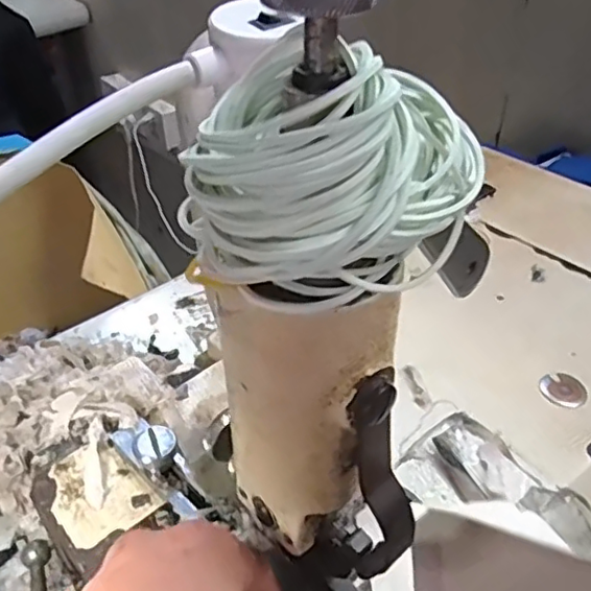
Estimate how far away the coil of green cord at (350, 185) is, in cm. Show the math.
Edges: (366, 42), (211, 276)
Physical size ~ 6.4 cm
Apparent size = sqrt((366 - 211)**2 + (276 - 42)**2) = 281 px
Focal length ~ 630 px
Distance = focal length * physical size / apparent size = 630 * 6.4 / 281 = 14.3 cm
